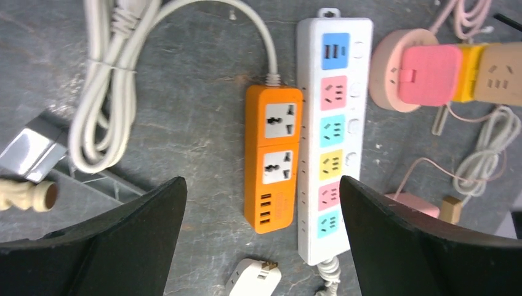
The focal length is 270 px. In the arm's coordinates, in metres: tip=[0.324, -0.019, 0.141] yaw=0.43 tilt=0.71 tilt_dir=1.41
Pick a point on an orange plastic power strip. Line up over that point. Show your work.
Orange plastic power strip: at (274, 103)
Going straight down, the gripper lands at: (204, 131)
Error right in the picture ≈ 0.061 m
Error up in the picture ≈ 0.027 m
Picture right, in the arm's axes = (cos(yaw), sin(yaw)) = (cos(0.43), sin(0.43)) = (0.909, 0.417)
Picture up, in the arm's axes = (-sin(yaw), cos(yaw)) = (-0.417, 0.909)
Move = error right · picture right + error up · picture up = 0.061 · (0.909, 0.417) + 0.027 · (-0.417, 0.909) = (0.044, 0.050) m
Target = tip + move = (0.324, -0.019) + (0.044, 0.050) = (0.368, 0.031) m
Distance to move = √(0.044² + 0.050²) = 0.067 m
Lined up already (within 0.02 m)? 0.067 ≥ 0.02, so no
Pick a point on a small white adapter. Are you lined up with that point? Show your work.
Small white adapter: at (254, 279)
Going straight down, the gripper lands at: (204, 131)
Error right in the picture ≈ 0.046 m
Error up in the picture ≈ -0.196 m
Picture right, in the arm's axes = (cos(yaw), sin(yaw)) = (cos(0.43), sin(0.43)) = (0.909, 0.417)
Picture up, in the arm's axes = (-sin(yaw), cos(yaw)) = (-0.417, 0.909)
Move = error right · picture right + error up · picture up = 0.046 · (0.909, 0.417) + (-0.196) · (-0.417, 0.909) = (0.124, -0.159) m
Target = tip + move = (0.324, -0.019) + (0.124, -0.159) = (0.448, -0.178) m
Distance to move = √(0.124² + (-0.159)²) = 0.202 m
Lined up (within 0.02 m)? 0.202 ≥ 0.02, so no
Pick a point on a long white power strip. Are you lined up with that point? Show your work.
Long white power strip: at (334, 37)
Going straight down, the gripper lands at: (204, 131)
Error right in the picture ≈ 0.126 m
Error up in the picture ≈ 0.087 m
Picture right, in the arm's axes = (cos(yaw), sin(yaw)) = (cos(0.43), sin(0.43)) = (0.909, 0.417)
Picture up, in the arm's axes = (-sin(yaw), cos(yaw)) = (-0.417, 0.909)
Move = error right · picture right + error up · picture up = 0.126 · (0.909, 0.417) + 0.087 · (-0.417, 0.909) = (0.078, 0.132) m
Target = tip + move = (0.324, -0.019) + (0.078, 0.132) = (0.402, 0.113) m
Distance to move = √(0.078² + 0.132²) = 0.153 m
Lined up (within 0.02 m)? 0.153 ≥ 0.02, so no
